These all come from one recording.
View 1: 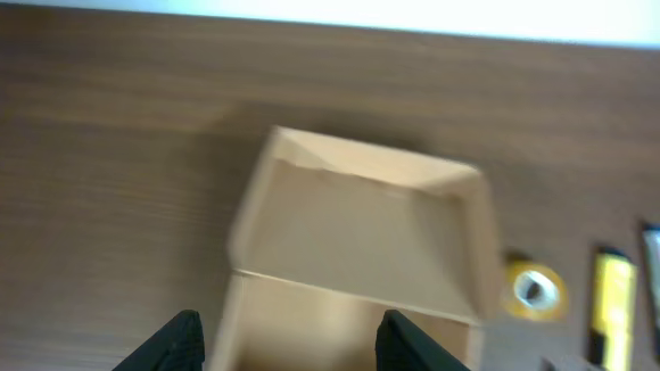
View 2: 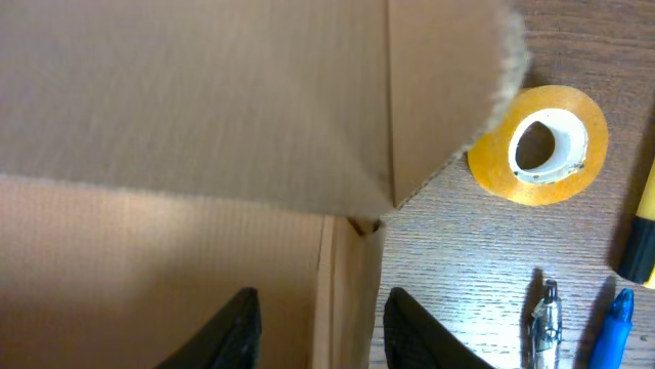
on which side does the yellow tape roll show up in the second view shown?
Right
